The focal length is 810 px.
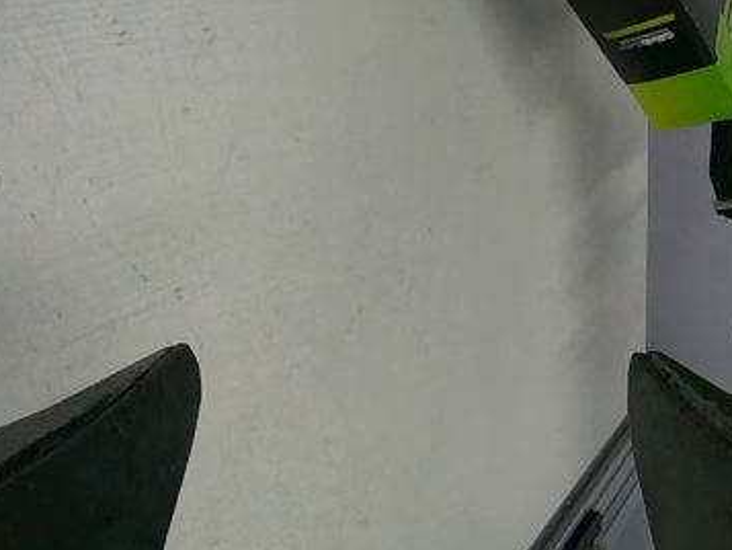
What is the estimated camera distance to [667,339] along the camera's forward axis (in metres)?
0.86

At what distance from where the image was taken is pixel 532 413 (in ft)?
1.95

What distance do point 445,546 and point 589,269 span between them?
267mm

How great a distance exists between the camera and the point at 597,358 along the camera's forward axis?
0.70 metres

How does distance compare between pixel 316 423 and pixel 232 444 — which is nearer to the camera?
pixel 232 444

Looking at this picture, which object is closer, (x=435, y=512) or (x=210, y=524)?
(x=210, y=524)

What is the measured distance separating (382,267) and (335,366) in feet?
0.19

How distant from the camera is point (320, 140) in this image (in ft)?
1.18

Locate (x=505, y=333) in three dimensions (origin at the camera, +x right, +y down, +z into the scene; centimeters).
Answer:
(9.5, 3.9, 54.0)

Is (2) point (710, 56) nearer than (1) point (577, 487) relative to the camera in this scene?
Yes

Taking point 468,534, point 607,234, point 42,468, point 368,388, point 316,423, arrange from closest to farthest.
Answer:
point 42,468 < point 316,423 < point 368,388 < point 468,534 < point 607,234

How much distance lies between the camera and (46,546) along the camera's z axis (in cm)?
9.7

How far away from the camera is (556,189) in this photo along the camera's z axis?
0.58 m

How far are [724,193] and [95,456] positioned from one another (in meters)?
0.46

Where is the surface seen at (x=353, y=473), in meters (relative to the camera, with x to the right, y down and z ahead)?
(-0.005, 0.101, 0.413)

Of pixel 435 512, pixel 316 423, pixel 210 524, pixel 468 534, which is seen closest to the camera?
pixel 210 524

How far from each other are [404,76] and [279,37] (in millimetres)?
93

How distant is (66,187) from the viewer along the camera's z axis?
265 mm

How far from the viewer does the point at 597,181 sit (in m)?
0.64

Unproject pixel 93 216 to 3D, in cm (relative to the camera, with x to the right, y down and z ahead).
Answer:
(-8.9, -1.9, 27.3)

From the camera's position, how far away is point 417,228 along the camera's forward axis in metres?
0.43

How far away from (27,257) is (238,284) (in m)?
0.09

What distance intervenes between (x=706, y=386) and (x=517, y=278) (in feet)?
1.42
